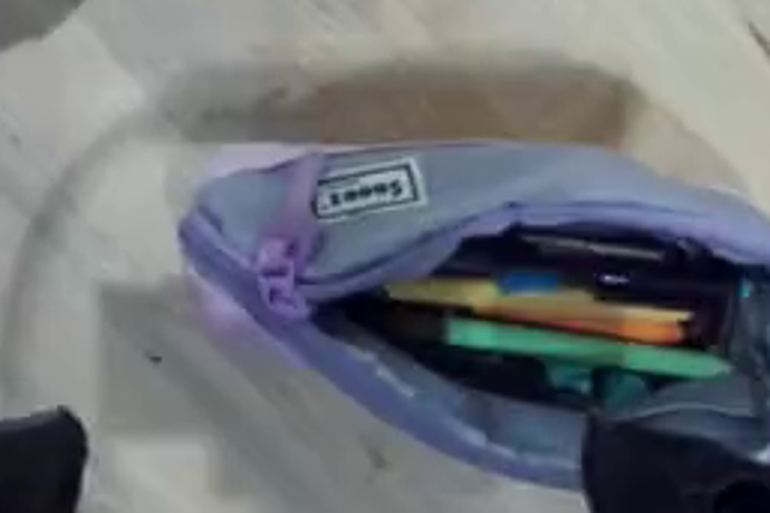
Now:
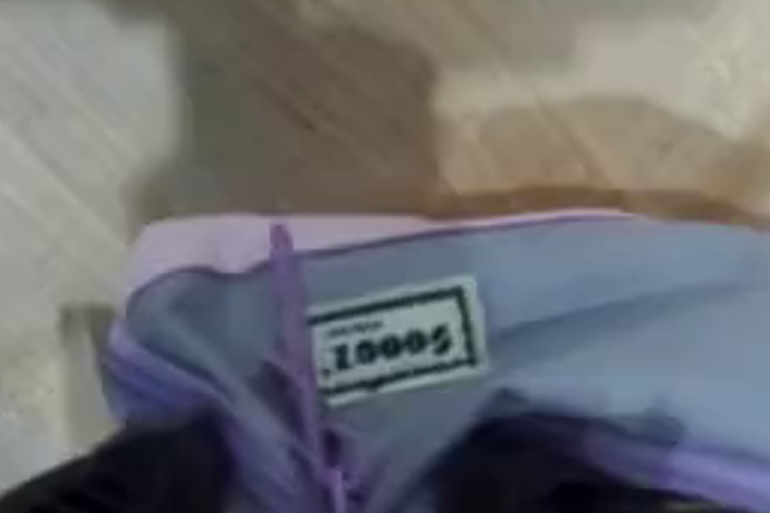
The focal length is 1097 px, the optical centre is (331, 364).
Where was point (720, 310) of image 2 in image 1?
[548, 172]
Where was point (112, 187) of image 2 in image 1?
[198, 122]
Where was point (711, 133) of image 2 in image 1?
[577, 104]
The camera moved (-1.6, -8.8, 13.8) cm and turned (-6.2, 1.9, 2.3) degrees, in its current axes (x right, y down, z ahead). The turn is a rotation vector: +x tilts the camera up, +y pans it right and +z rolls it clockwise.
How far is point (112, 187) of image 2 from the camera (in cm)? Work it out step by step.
Same point in image 1: (198, 122)
Lens distortion: small
With the camera's turn undone = (198, 122) rotated by (6.2, -1.9, -2.3) degrees = (144, -1)
Shift in y = -1 − 187 = -188 px
Pixels from centre = -1 − 364 = -365 px
Depth = (focal length × move down − pixels from centre × move ahead) / shift = (1097 × (-8.8) − (-365) × 13.8) / (-188) = (-9653.6 − (-5037)) / (-188) = -4616.6 / (-188) = 24.6 cm
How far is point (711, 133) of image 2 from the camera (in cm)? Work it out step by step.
Same point in image 1: (577, 104)
Lens distortion: small
With the camera's turn undone = (577, 104) rotated by (6.2, -1.9, -2.3) degrees = (533, -32)
Shift in x = 533 − 711 = -178 px
Pixels from centre = 533 − 331 = 202 px
Depth = (focal length × move right − pixels from centre × move ahead) / shift = (1097 × (-1.6) − 202 × 13.8) / (-178) = (-1755.2 − 2787.6) / (-178) = -4542.8 / (-178) = 25.5 cm
